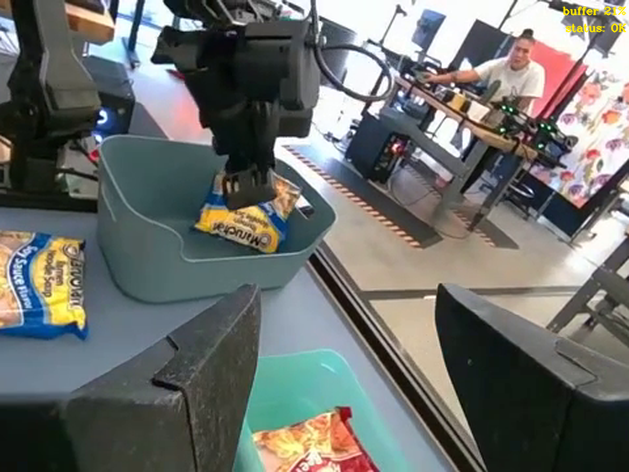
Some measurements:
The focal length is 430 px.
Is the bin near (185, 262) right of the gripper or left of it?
Left.
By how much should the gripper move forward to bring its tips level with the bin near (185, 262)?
30.4 centimeters.
